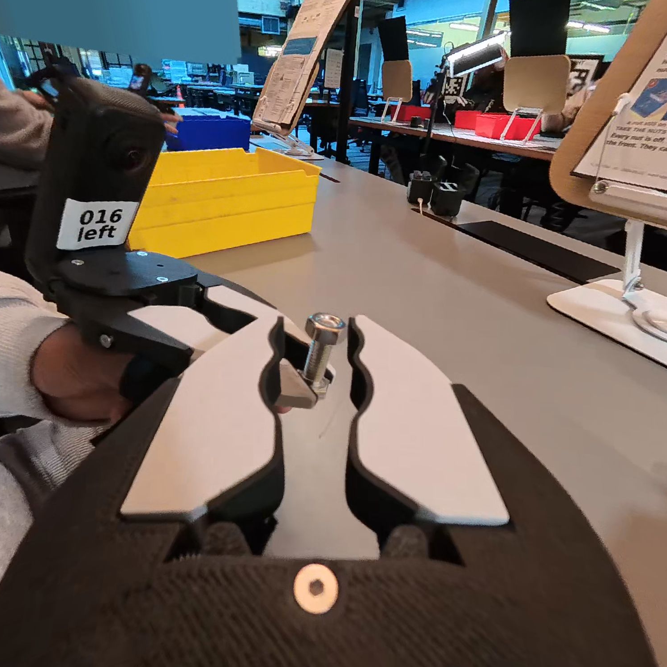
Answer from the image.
**Need depth of the spot at 386,60 from the camera.**
255.1 cm

**Need depth of the spot at 250,477 from the camera.**
6.9 cm

**Need depth of the spot at 35,413 from the camera.**
19.7 cm

